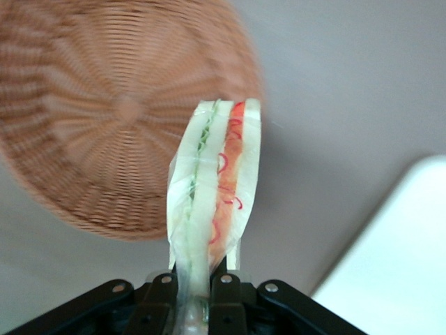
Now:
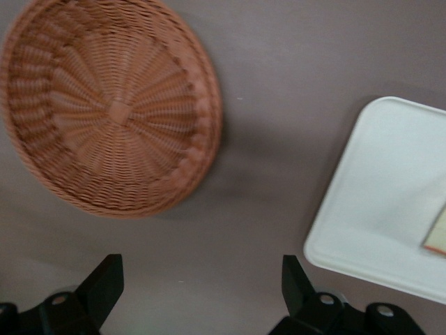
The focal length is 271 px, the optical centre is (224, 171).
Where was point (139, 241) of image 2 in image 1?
[122, 259]
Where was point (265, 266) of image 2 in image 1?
hidden
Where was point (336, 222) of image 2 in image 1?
[352, 280]
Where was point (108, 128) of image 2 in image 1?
[110, 125]
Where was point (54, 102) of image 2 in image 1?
[47, 81]
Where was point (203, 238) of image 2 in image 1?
hidden
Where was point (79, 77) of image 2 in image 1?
[85, 57]
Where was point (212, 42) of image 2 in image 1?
[259, 50]
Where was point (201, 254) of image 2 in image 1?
hidden
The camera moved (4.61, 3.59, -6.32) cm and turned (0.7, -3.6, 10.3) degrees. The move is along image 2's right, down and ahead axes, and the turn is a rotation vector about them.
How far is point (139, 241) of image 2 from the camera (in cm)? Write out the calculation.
Same point in image 1: (122, 259)
Lens distortion: small
Without the rotation = (122, 259) rotated by (-0.7, 3.6, -10.3) degrees = (158, 276)
Disparity in y = 276 − 241 = 35 px
Pixels from centre = 276 − 171 = 105 px
Depth = (focal length × move down − pixels from centre × move ahead) / disparity = (271 × 3.59 − 105 × (-6.32)) / 35 = (972.89 − (-663.6)) / 35 = 1636.49 / 35 = 46.8 cm
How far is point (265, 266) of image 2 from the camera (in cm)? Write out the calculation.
Same point in image 1: hidden, so can't triangulate
Estimated depth ≈ 44.6 cm
